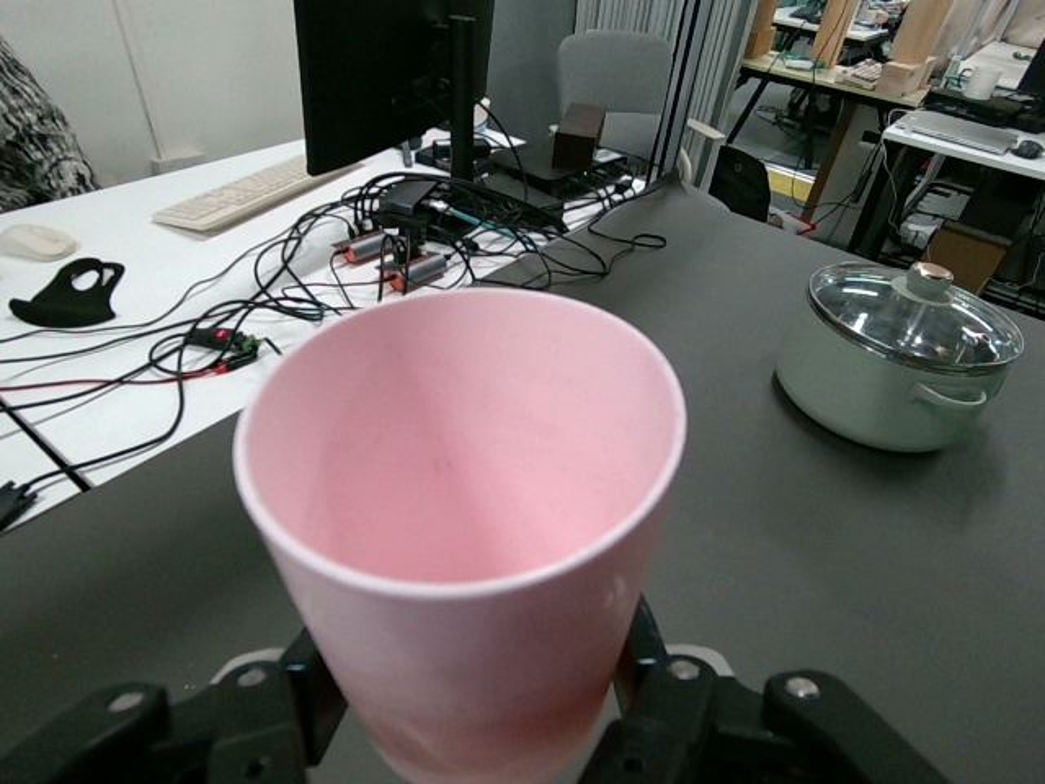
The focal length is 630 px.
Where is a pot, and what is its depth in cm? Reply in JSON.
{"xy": [898, 360], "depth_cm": 65.9}
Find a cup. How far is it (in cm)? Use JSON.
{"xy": [466, 523], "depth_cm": 16.0}
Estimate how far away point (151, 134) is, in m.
2.066
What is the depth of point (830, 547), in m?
0.637
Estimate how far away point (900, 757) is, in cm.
8.9
